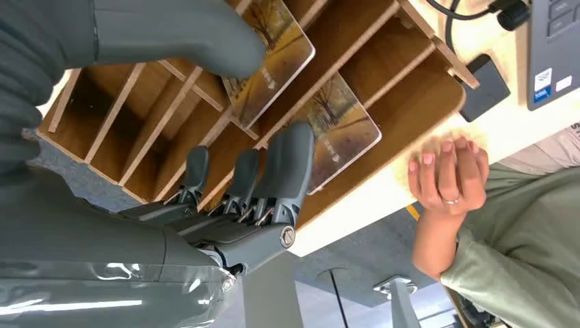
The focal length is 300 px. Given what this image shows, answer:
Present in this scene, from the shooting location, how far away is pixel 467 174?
28.6cm

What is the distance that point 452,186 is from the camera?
286mm

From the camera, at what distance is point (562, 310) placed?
1.170 ft

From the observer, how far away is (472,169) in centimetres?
28.6

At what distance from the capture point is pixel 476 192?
28.5 centimetres

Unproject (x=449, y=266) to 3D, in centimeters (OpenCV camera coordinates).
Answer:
(24.2, 14.9, 44.0)

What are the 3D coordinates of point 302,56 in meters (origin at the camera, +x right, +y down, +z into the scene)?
(0.005, -0.044, 0.115)

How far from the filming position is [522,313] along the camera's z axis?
37.4 centimetres

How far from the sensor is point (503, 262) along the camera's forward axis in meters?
0.402

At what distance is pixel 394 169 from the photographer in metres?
0.336

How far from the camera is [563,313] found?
35.5 cm
